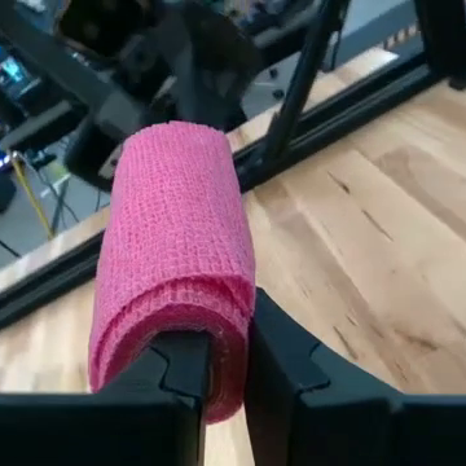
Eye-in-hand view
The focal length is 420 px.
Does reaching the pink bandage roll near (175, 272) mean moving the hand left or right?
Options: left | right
left
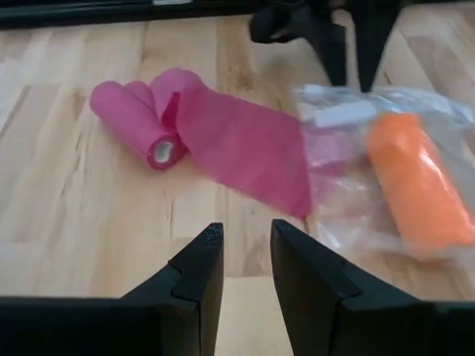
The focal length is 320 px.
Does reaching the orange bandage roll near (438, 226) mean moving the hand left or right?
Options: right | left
right
